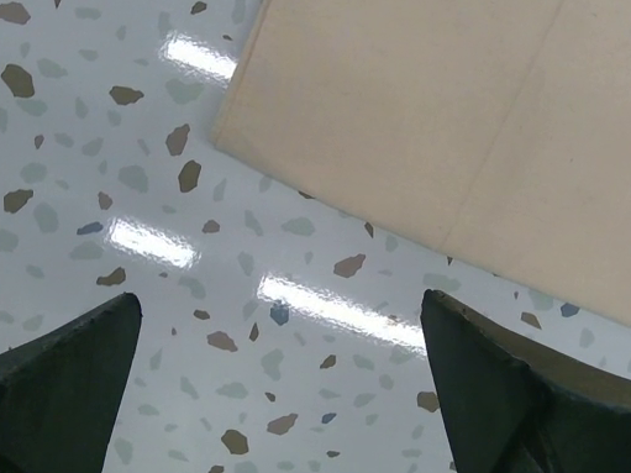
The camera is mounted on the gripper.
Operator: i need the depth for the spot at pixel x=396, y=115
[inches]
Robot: It's 11.7 inches away.
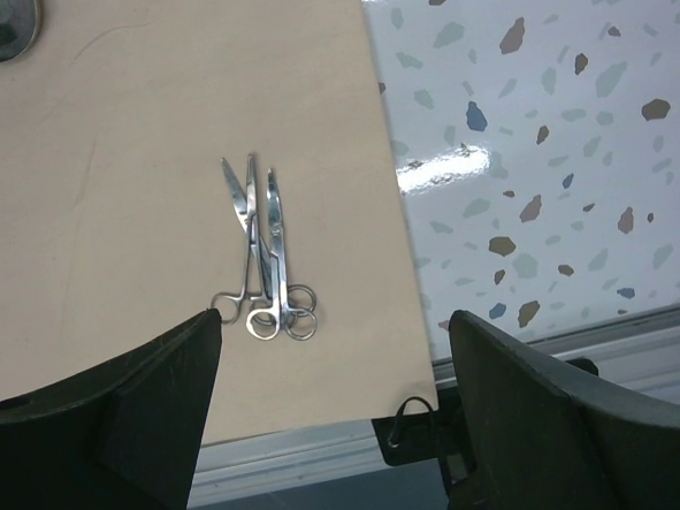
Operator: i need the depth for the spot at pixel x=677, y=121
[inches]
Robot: It's 12.4 inches away.
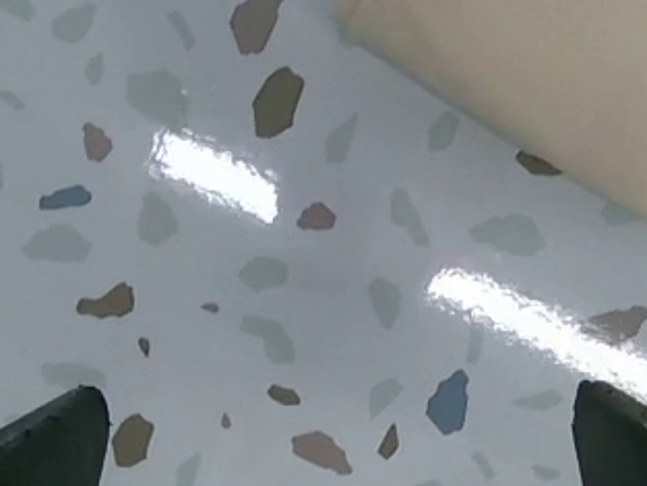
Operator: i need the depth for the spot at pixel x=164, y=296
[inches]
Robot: It's 9.8 inches away.
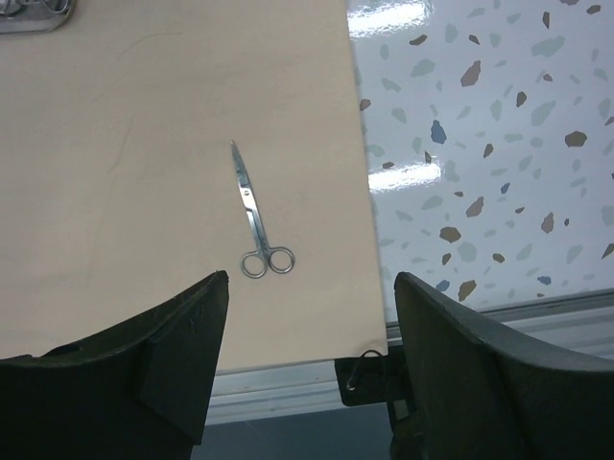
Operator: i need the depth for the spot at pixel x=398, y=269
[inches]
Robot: It's 15.2 inches away.
